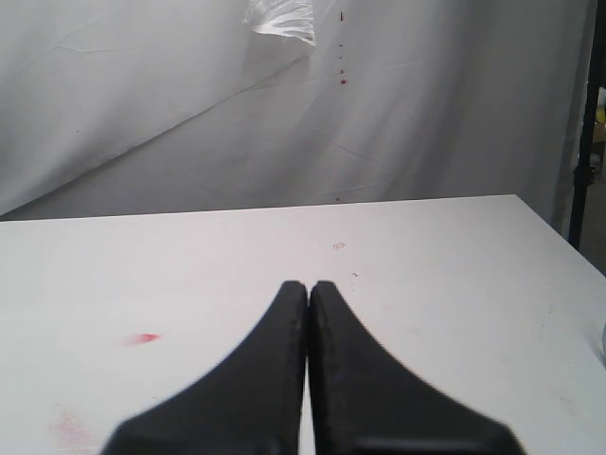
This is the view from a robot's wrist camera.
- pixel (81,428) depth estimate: 34.3 cm
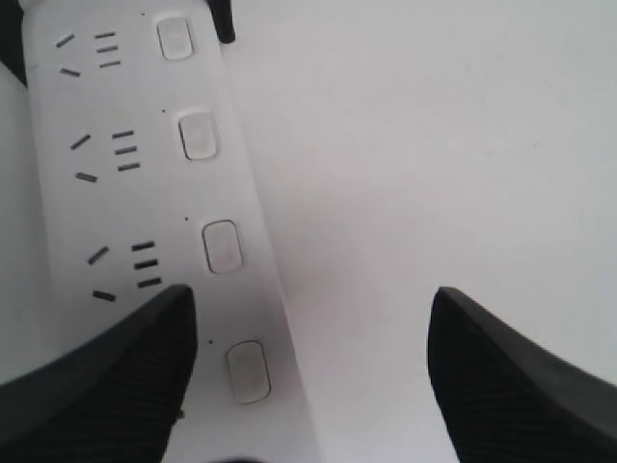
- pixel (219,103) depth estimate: 17.5 cm
